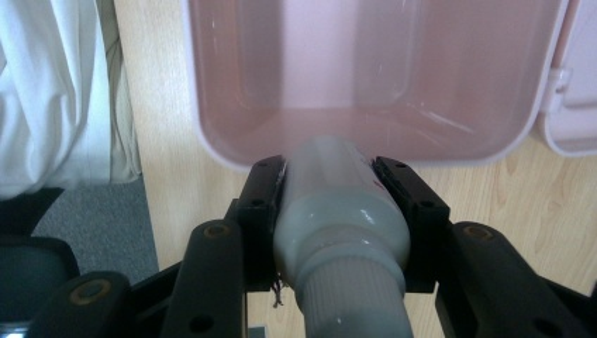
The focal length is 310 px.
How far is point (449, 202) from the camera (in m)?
0.30
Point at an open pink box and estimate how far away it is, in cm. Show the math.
Pixel: (211, 141)
Endpoints: (196, 83), (545, 83)
Size in the image = 545 - 196 = 349 px
Physical size: about 15.8 cm
Distance from the camera = focal length * physical size / size in the image = 310 * 15.8 / 349 = 14.0 cm
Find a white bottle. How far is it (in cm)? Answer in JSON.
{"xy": [338, 211], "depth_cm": 7.1}
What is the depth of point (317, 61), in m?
0.24
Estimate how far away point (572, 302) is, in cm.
6.3
